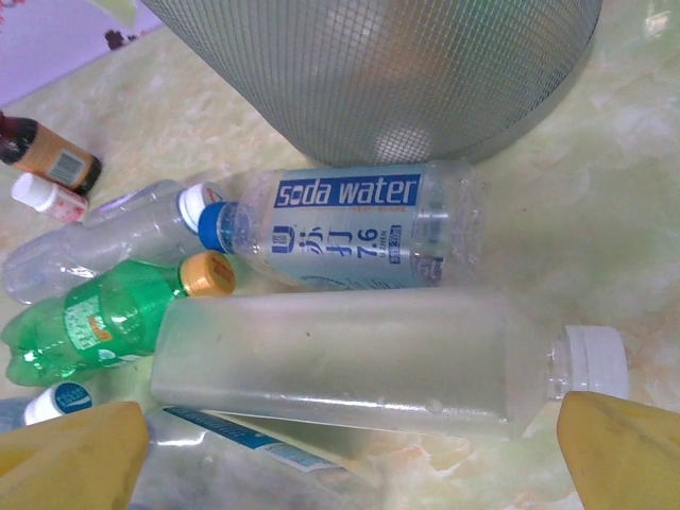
To tow the frosted bottle at <452, 361> closer to the centre of the photo, which side of it should the rope be tied to, left or right? Answer: Left
In a sideways sweep starting at the far right edge of the camera view, does the gripper line up with the white cap at <596, 345> after or before its current spot? Answer: Before
Coming at the white cap at <596, 345> from the side nearest the gripper: is that from the right or left in the image? Answer: Left
